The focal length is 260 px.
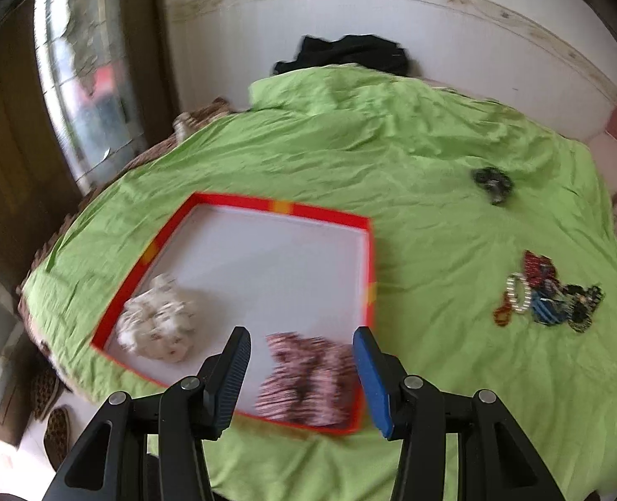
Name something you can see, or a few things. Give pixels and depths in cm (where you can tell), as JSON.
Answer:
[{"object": "red-rimmed tray", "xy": [280, 205], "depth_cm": 35.6}, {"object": "pearl bracelet", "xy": [519, 294]}, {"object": "plaid scrunchie", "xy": [309, 380], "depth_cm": 18.4}, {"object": "white dotted scrunchie", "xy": [158, 322], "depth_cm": 20.6}]

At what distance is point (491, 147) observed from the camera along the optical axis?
0.47 metres

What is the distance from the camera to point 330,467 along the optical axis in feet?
0.51

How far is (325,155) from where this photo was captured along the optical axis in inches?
20.14

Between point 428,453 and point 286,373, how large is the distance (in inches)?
6.07

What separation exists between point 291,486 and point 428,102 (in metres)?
0.74

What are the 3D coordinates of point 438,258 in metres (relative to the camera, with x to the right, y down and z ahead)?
(0.181, 0.009, 0.327)

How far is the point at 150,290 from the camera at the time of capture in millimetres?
231

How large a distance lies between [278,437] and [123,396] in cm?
15.3

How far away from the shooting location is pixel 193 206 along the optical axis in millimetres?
363

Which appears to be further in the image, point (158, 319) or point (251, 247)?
point (251, 247)

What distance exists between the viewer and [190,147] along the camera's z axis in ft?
1.75

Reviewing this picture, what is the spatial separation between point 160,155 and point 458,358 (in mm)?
765

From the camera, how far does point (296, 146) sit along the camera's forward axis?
1.714ft

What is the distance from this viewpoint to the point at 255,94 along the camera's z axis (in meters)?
0.65

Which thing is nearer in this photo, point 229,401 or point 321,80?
point 229,401

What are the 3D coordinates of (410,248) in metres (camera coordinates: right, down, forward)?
(0.142, -0.004, 0.339)

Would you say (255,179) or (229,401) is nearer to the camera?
(229,401)
